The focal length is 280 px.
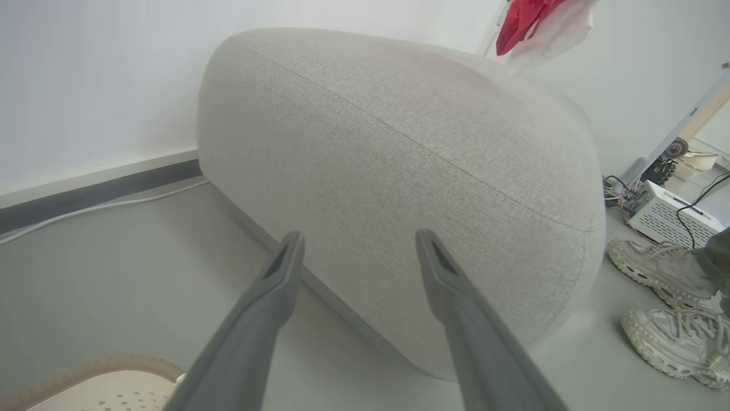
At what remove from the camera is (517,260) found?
0.240 metres

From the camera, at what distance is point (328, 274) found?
36.3 cm

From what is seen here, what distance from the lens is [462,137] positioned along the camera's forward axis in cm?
27.3

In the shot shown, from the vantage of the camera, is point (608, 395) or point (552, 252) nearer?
point (552, 252)

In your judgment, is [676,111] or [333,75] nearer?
[333,75]

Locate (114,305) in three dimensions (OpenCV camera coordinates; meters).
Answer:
(-0.361, 0.125, 0.381)

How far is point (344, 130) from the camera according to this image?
290 mm

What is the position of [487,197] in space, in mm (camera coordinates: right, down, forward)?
(106, -17, 245)

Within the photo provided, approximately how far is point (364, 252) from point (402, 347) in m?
0.125

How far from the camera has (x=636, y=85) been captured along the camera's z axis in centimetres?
112.1

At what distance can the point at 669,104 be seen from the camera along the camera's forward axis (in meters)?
1.087

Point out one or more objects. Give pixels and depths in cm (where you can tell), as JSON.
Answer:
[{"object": "white cable", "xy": [97, 208]}, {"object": "white vented box", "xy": [673, 219], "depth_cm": 97.9}, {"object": "seat", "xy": [399, 171], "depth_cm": 26.9}]

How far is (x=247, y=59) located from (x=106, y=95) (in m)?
0.285

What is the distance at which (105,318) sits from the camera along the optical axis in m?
0.364

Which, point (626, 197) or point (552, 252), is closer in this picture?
point (552, 252)

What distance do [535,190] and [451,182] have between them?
0.075 meters

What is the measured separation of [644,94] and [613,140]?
21.2cm

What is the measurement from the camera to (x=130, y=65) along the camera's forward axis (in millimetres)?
433
